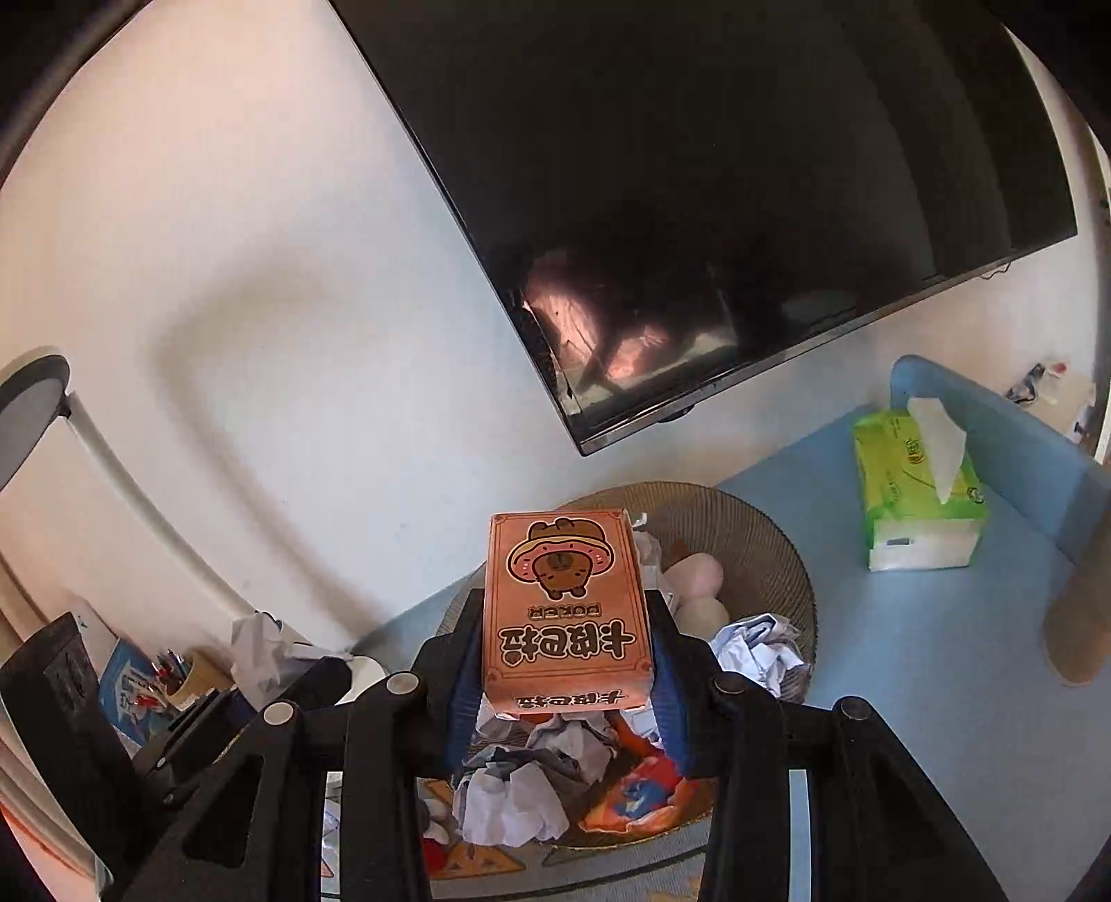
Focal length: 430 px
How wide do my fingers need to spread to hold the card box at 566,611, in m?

Around 0.039 metres across.

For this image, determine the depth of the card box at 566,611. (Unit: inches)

Looks like 3.8 inches.

